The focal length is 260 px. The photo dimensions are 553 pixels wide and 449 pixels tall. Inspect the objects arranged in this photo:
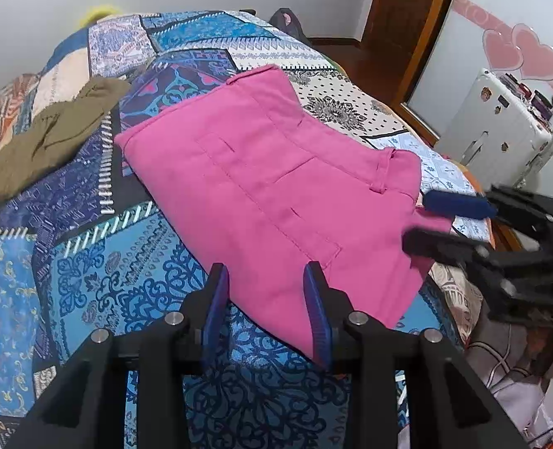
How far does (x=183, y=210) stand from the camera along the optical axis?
0.15 metres

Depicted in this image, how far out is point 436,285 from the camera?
14.6cm

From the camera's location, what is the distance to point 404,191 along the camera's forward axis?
0.15 meters

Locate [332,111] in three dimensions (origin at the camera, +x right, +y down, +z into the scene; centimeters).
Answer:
(9.1, -17.9, 37.1)

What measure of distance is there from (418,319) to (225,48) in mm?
489

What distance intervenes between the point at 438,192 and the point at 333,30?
2.30m

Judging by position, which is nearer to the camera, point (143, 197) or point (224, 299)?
point (224, 299)

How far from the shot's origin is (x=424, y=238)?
0.12 metres

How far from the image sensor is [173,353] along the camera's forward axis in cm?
6.3

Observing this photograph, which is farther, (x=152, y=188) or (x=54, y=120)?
(x=54, y=120)

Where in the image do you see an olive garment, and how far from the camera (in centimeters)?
(54, 134), 26.9 centimeters

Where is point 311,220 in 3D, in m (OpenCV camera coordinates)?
(0.020, -0.002, 0.142)

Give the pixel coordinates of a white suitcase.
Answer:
(502, 126)

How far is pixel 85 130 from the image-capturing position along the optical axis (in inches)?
11.04

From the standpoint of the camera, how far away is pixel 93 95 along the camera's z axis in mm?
317

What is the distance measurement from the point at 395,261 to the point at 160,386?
0.409 feet

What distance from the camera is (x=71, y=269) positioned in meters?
0.14

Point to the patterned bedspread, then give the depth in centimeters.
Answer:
[100,251], 15.3 centimeters

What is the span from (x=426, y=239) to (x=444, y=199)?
0.06 metres

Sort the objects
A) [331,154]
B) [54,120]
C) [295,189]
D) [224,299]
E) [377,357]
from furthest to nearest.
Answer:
[54,120], [331,154], [295,189], [224,299], [377,357]
